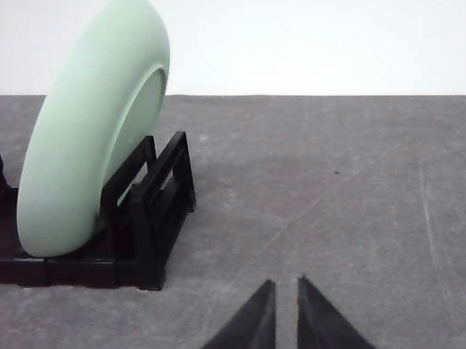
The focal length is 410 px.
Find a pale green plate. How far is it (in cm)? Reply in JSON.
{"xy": [103, 104], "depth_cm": 22.5}
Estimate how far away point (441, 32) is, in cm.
64.8
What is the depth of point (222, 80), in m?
0.694
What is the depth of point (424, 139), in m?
0.540
